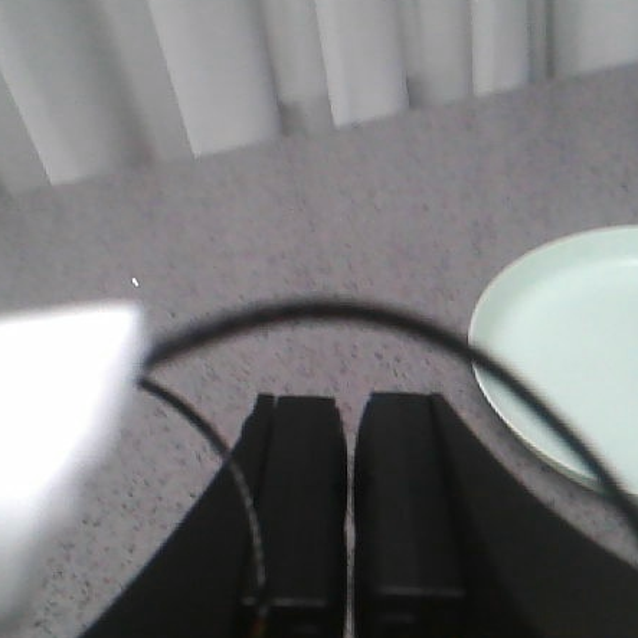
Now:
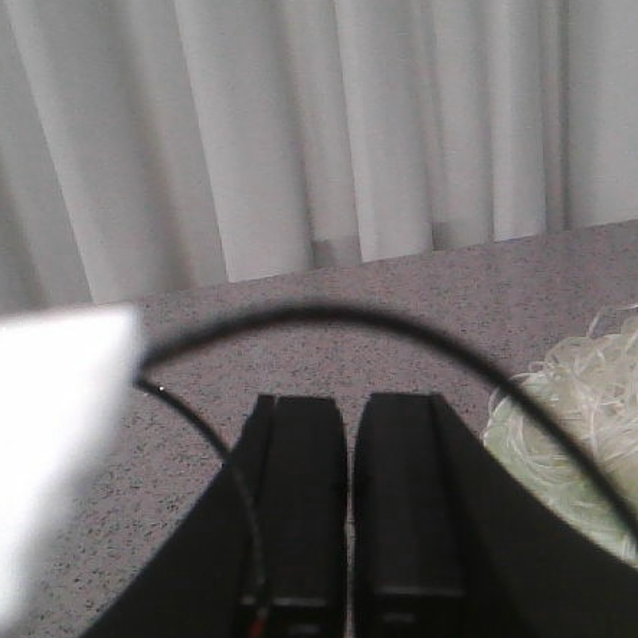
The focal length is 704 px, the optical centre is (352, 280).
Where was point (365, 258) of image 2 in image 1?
[336, 120]
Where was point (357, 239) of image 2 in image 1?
[328, 99]
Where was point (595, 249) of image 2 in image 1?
[581, 102]
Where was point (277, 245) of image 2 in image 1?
[241, 110]
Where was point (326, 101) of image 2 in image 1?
out of view
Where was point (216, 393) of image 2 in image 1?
[192, 285]
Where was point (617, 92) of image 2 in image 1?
out of view
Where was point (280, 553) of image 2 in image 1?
on the gripper
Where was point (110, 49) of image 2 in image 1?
out of view
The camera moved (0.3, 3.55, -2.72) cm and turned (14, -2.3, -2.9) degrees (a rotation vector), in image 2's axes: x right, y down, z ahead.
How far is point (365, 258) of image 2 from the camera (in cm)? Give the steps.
In image 1: (336, 120)
Lens distortion: small
Without the rotation = (336, 120) rotated by (-14, 2.3, 2.9) degrees = (368, 295)
Disparity in y = 295 - 258 = 37 px
Pixels from centre = 295 - 280 = 15 px
Depth = (focal length * move down - pixels from centre * move ahead) / disparity = (704 * 3.55 - 15 * (-2.72)) / 37 = (2499.2 - (-40.8)) / 37 = 2540 / 37 = 68.6 cm
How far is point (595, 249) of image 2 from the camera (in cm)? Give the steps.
In image 1: (581, 102)
Lens distortion: small
Without the rotation = (581, 102) rotated by (-14, 2.3, 2.9) degrees = (610, 289)
Disparity in y = 289 - 249 = 40 px
Pixels from centre = 289 - 280 = 9 px
Depth = (focal length * move down - pixels from centre * move ahead) / disparity = (704 * 3.55 - 9 * (-2.72)) / 40 = (2499.2 - (-24.48)) / 40 = 2523.68 / 40 = 63.1 cm
